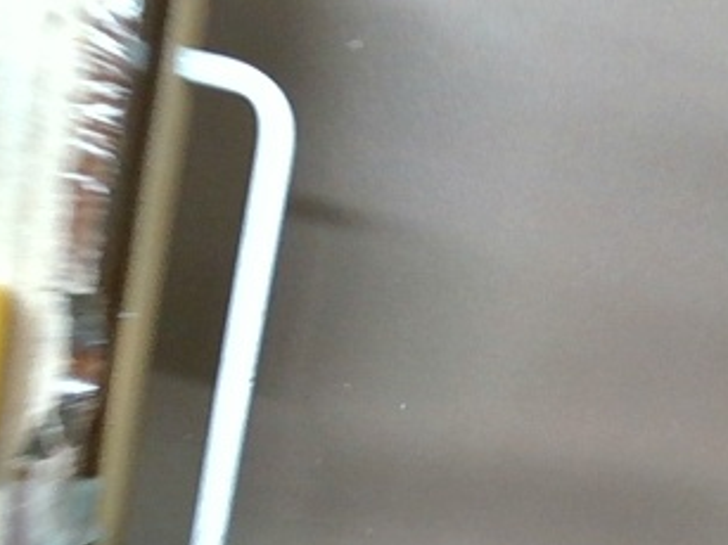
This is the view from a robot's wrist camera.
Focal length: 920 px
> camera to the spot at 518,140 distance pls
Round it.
15 inches
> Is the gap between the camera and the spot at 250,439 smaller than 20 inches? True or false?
true
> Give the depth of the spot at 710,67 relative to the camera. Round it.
15 inches
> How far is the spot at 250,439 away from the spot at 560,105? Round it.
8 inches
